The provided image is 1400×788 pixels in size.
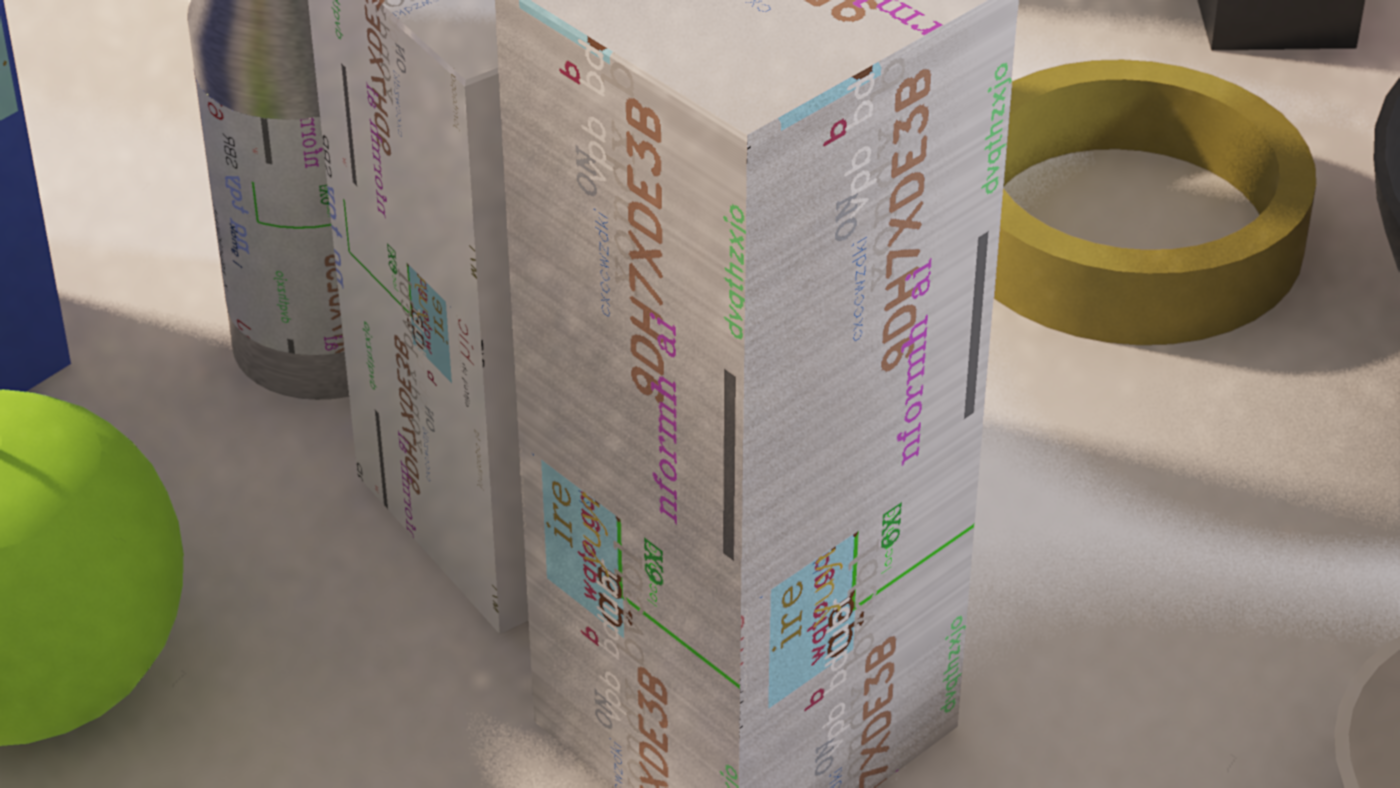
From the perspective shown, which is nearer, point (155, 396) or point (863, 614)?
point (863, 614)

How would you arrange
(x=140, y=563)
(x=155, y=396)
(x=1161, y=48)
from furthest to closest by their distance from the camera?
(x=1161, y=48)
(x=155, y=396)
(x=140, y=563)

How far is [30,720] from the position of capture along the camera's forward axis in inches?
24.79

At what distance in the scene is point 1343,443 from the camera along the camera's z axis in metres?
0.74

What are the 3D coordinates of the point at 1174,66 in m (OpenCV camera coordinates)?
(0.132, -0.091, 0.818)

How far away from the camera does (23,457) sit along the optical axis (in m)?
0.62

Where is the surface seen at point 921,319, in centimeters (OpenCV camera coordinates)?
(4.3, -1.4, 56.6)

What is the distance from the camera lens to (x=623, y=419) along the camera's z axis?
572 millimetres

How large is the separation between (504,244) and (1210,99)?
269 millimetres

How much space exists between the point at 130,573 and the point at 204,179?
0.704 ft

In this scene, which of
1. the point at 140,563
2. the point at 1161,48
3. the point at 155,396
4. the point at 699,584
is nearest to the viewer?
the point at 699,584

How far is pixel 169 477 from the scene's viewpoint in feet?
2.38

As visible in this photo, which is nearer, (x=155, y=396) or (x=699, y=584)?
(x=699, y=584)

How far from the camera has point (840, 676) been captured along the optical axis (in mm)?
613

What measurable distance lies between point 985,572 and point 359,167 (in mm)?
178

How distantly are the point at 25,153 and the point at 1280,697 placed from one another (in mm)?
324

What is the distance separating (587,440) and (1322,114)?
33.6 cm

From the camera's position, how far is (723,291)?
1.722 ft

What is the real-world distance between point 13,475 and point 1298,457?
314 mm

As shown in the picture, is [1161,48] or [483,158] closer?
[483,158]

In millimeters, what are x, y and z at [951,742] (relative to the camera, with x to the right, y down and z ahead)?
(56, 78, 660)

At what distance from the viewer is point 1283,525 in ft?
2.34

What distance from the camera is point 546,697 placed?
0.65 metres
